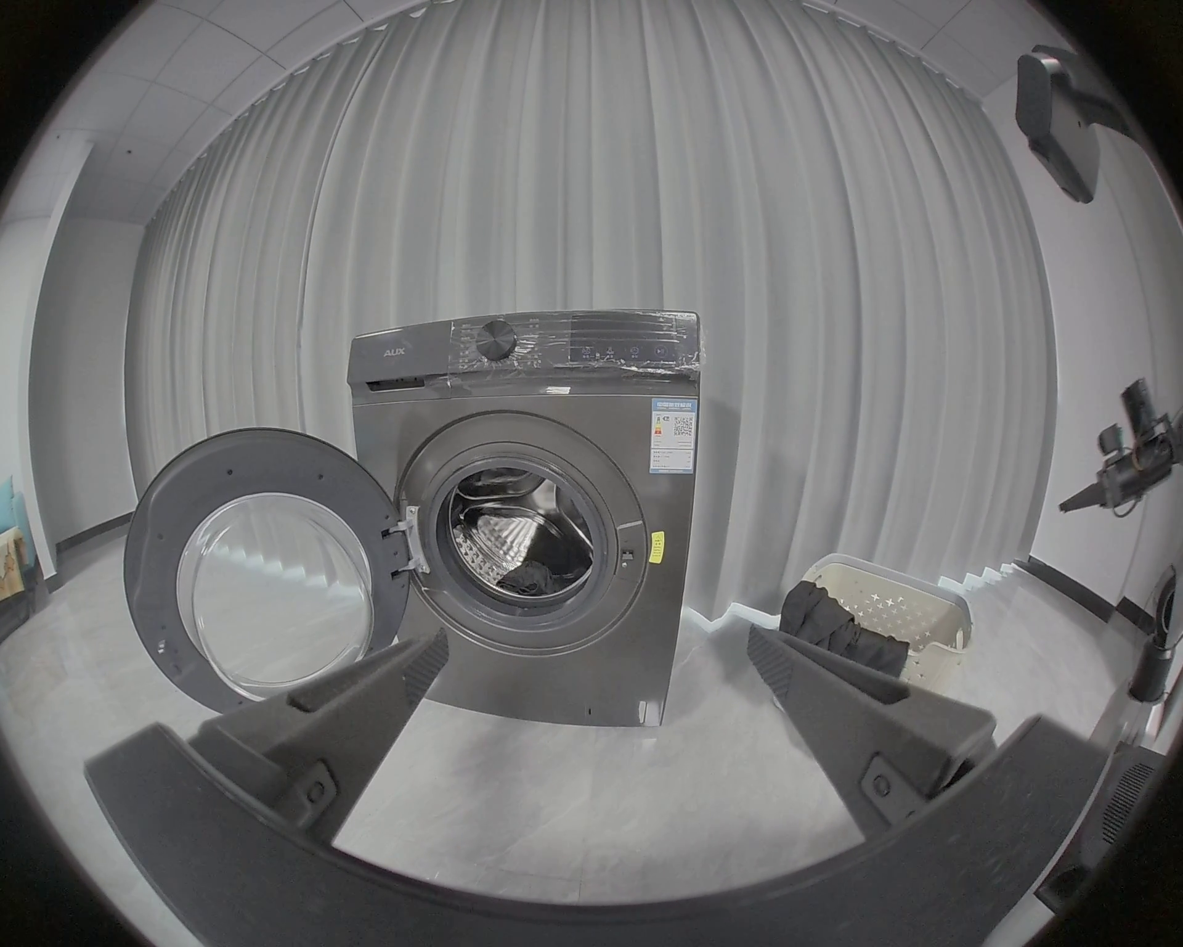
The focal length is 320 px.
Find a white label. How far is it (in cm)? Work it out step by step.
Location: (675, 415)
Edges: (673, 399), (673, 473)
Span in pixels = 473 − 399 = 74 px
True span ≈ 10.9 cm
Depth = focal length × true span / span in pixels = 320 × 10.9 / 74 = 47.1 cm
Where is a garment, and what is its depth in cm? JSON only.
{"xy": [811, 616], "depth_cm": 50.8}
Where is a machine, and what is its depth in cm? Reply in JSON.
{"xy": [511, 504], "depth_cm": 83.5}
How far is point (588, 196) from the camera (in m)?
0.758
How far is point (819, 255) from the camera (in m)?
0.680
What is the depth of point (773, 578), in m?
0.942
